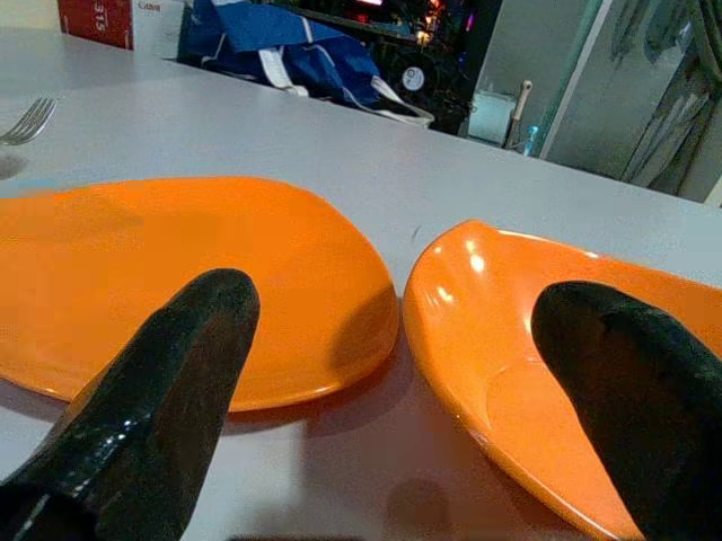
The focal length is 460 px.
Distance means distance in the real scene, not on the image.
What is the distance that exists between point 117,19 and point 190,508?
96.8cm

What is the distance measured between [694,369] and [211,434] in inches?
2.95

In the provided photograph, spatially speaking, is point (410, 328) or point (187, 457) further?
point (410, 328)

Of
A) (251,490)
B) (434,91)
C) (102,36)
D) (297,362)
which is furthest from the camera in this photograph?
(434,91)

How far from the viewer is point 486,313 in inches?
8.68

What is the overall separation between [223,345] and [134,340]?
0.02m

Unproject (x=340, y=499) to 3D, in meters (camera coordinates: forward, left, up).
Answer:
(0.159, 0.008, -0.082)

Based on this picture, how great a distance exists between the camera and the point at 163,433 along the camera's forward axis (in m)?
0.06

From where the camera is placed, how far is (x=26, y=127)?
0.36 metres

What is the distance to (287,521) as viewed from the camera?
0.15m

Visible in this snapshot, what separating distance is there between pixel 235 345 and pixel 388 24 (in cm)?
132.9

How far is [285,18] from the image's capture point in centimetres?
85.6

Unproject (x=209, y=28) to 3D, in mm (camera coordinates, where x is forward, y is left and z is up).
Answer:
(874, 293, 451)

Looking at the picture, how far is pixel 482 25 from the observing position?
111.7 centimetres

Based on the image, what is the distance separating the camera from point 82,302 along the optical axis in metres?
0.21

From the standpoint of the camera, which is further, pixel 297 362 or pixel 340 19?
pixel 340 19

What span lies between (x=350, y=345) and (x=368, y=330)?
0.01 meters

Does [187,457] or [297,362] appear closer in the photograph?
[187,457]

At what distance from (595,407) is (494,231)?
0.17m

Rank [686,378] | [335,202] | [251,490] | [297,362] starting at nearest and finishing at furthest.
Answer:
[686,378] < [251,490] < [297,362] < [335,202]

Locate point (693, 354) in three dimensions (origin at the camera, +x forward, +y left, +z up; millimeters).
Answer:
(66, -48, -13)

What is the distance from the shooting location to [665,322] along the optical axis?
7.3cm

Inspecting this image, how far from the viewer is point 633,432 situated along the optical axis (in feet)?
0.24
